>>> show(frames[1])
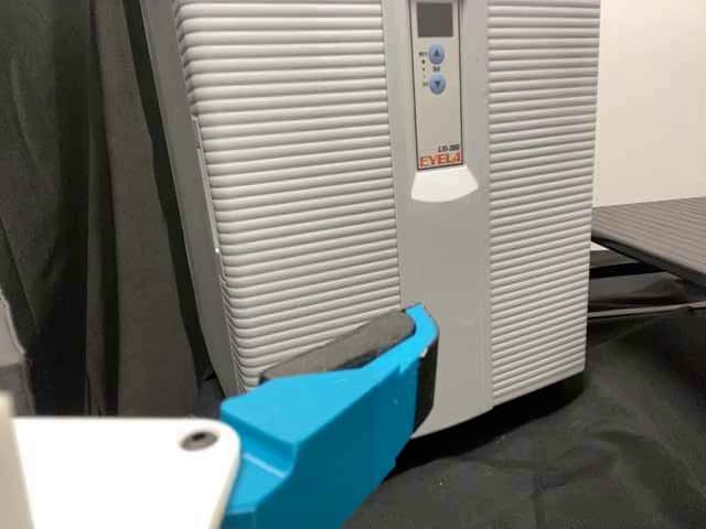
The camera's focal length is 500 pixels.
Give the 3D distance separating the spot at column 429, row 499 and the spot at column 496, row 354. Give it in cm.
12.6
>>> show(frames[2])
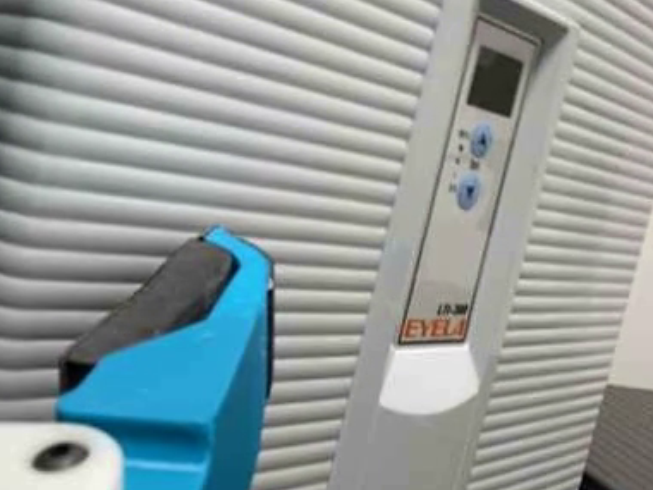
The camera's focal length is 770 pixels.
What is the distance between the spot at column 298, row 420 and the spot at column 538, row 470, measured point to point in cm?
16.6
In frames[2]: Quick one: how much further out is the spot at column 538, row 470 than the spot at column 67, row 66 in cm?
19.7
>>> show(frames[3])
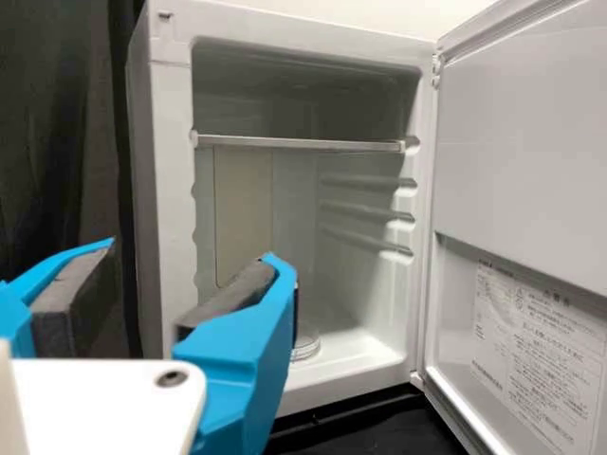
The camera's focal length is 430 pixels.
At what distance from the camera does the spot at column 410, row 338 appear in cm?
56.0
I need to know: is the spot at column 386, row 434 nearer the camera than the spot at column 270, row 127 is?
Yes.
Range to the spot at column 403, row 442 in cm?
48.2
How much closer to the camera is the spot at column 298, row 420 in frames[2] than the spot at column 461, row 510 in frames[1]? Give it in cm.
12.2
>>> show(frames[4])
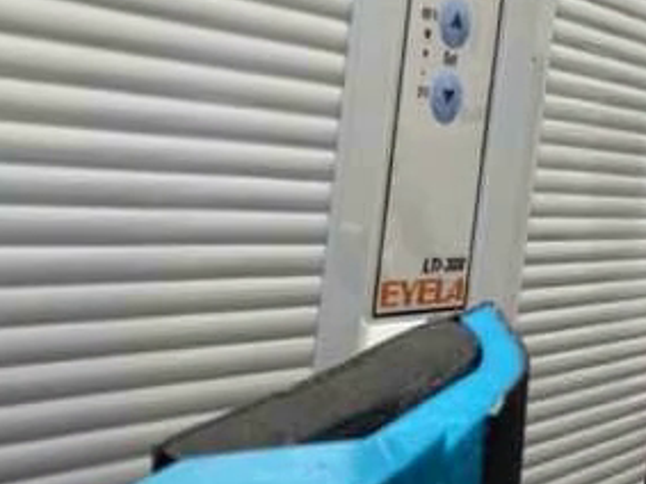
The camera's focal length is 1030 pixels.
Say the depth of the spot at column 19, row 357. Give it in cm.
18.7
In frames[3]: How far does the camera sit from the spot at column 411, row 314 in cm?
55.5
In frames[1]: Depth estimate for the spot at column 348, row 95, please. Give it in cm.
31.9
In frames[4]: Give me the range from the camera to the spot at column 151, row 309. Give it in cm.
20.5
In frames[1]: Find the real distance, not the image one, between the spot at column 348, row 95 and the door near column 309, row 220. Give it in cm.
8.4
